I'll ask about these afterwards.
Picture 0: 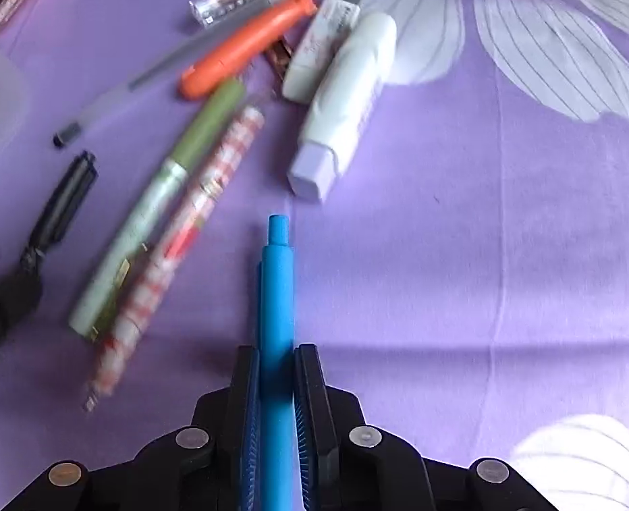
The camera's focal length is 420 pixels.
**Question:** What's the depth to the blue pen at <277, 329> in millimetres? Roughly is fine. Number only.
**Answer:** 124

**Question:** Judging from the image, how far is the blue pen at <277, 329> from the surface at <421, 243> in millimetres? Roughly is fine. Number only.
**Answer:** 56

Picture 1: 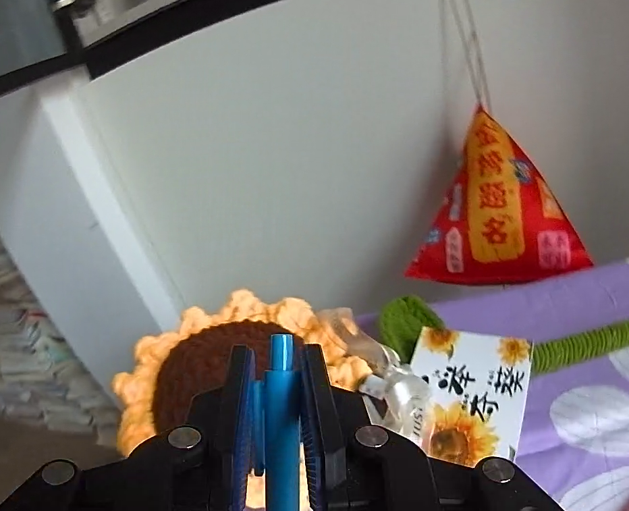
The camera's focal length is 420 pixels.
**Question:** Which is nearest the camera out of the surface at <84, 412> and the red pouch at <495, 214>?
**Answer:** red pouch at <495, 214>

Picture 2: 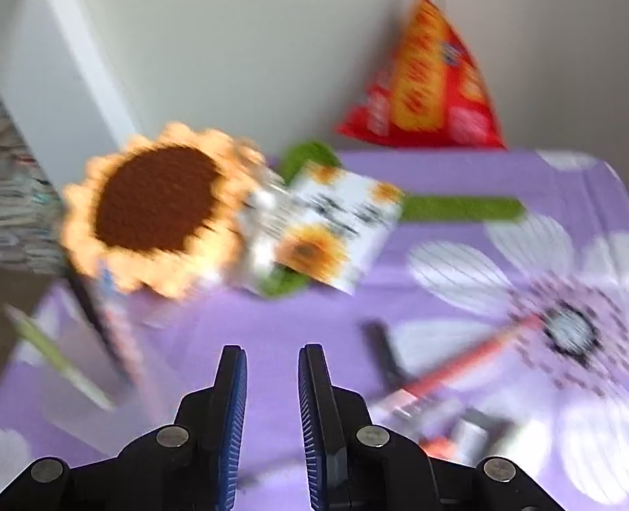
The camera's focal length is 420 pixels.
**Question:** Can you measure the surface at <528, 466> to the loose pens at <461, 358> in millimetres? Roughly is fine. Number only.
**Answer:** 87

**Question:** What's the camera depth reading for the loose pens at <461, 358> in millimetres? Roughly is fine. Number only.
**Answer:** 262

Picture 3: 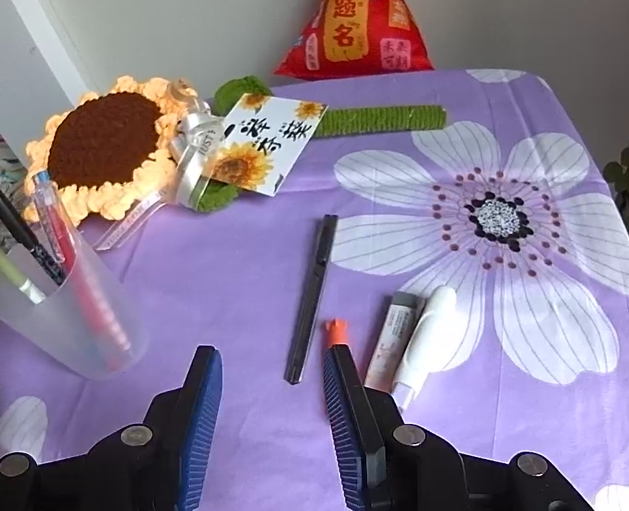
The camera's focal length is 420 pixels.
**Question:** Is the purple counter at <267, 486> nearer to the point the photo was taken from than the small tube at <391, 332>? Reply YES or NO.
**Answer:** YES.

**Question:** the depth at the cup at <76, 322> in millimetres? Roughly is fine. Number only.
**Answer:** 214

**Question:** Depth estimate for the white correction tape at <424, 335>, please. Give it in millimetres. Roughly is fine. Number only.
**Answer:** 220

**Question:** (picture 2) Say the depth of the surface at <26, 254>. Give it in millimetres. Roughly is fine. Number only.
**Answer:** 1148

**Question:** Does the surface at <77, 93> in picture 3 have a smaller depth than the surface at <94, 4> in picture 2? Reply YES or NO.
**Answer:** NO.

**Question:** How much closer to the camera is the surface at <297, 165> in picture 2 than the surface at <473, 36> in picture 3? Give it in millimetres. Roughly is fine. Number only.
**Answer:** 174

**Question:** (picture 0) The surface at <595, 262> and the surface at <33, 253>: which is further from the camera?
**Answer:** surface at <33, 253>

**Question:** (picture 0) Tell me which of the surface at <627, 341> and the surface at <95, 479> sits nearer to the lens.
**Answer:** surface at <95, 479>

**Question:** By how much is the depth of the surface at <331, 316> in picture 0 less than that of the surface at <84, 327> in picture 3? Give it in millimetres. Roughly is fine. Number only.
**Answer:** 87

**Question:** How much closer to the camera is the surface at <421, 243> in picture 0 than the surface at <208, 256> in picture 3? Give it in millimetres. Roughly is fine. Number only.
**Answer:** 177

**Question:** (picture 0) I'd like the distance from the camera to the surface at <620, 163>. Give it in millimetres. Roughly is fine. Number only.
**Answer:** 136

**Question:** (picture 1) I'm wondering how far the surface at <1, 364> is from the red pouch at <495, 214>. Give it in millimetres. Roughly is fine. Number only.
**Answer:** 1263

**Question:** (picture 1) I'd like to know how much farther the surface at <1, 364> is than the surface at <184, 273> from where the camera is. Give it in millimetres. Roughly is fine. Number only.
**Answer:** 282

